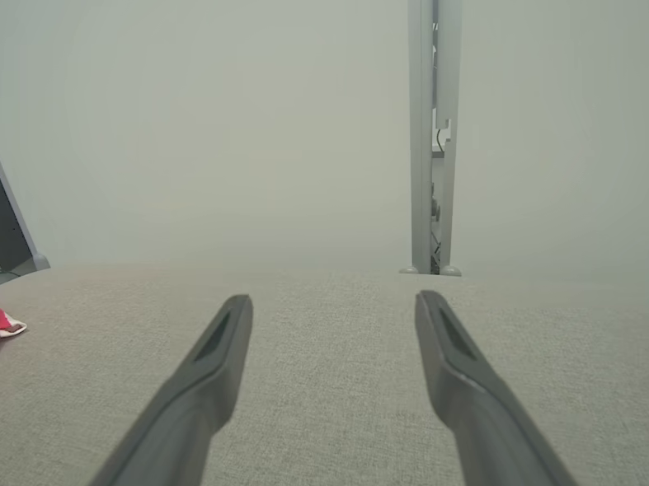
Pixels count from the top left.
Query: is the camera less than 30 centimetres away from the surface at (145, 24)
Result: Nope
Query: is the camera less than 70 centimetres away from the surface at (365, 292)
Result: Yep
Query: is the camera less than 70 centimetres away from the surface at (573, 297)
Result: Yep
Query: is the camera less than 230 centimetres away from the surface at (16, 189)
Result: Yep
